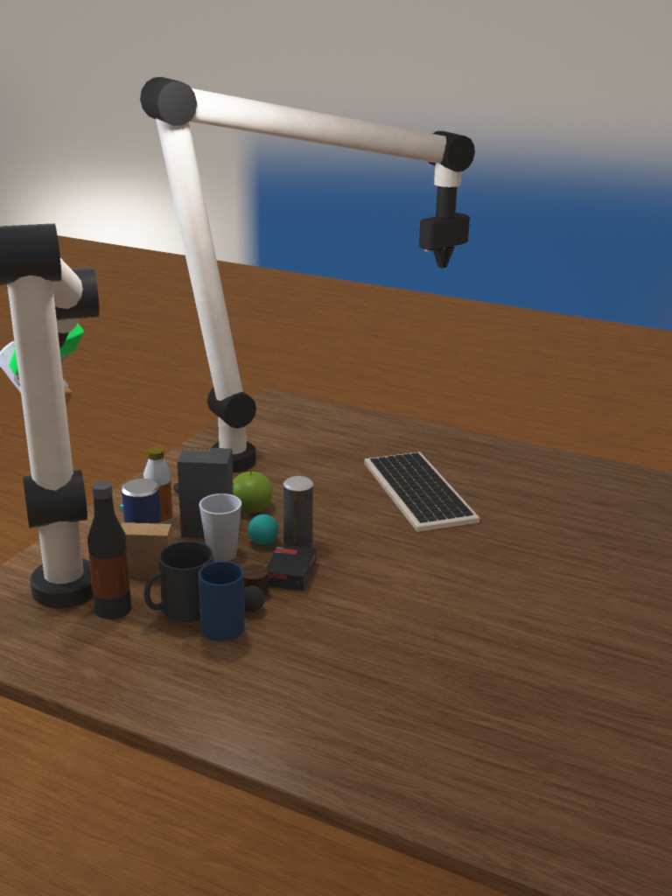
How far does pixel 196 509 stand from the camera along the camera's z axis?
1.828m

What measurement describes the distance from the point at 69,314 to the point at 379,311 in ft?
14.282

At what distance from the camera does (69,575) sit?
1645mm

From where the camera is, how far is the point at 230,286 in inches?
250.09

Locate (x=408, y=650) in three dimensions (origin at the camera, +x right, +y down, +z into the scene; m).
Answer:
(0.113, 0.318, 1.561)

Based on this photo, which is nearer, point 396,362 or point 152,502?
point 152,502

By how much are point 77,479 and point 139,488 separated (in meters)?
0.187

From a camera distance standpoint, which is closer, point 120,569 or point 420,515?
point 120,569

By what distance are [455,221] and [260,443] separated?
65.1 centimetres

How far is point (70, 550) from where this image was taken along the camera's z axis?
5.342 feet

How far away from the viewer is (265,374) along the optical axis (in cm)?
498.7

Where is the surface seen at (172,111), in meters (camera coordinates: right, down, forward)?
(-0.284, -0.586, 1.734)

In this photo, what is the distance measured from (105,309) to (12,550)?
2.712 meters

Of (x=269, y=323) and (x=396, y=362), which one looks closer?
(x=396, y=362)

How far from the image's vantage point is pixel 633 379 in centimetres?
503.7

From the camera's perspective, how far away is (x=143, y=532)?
5.567ft

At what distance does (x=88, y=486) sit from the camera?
3881 mm
